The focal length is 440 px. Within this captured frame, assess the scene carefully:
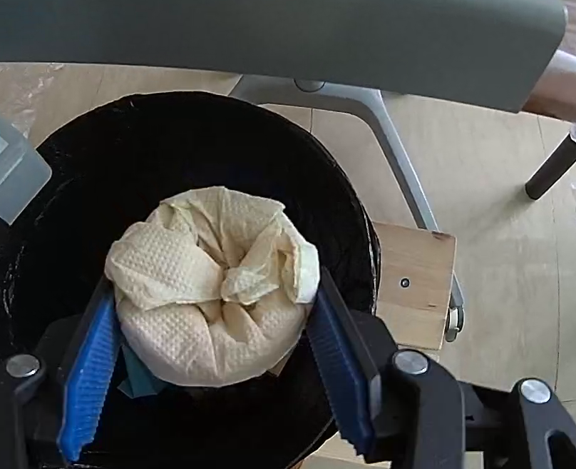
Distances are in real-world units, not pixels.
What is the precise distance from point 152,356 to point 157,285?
18mm

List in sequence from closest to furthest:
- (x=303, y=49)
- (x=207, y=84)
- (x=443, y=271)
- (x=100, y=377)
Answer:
(x=100, y=377)
(x=303, y=49)
(x=443, y=271)
(x=207, y=84)

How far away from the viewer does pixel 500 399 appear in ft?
0.26

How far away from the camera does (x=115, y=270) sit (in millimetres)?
100

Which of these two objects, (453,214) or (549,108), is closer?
(549,108)

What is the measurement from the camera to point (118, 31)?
11.0 centimetres

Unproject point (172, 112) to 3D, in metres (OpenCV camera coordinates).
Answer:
(-0.068, -0.072, 0.246)

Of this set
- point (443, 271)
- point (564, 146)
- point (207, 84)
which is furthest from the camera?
point (207, 84)

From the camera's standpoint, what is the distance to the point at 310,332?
10.9cm

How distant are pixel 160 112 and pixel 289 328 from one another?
0.19 m

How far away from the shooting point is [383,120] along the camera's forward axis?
0.80 meters

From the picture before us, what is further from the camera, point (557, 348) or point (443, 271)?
point (557, 348)

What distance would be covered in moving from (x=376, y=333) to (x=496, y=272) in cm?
88.6

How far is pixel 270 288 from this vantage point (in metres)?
0.10

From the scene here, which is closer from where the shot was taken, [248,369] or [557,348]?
[248,369]

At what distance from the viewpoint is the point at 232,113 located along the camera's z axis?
232 millimetres

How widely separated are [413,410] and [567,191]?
1061 millimetres

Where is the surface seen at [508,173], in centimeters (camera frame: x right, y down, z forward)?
(51.5, -12.2, 92.1)

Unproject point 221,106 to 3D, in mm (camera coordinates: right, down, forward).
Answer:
(-36, -70, 234)

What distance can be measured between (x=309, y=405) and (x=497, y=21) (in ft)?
0.57

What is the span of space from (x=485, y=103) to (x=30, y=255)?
0.27 metres

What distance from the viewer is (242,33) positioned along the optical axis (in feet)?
0.34

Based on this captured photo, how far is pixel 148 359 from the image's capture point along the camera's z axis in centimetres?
10.1
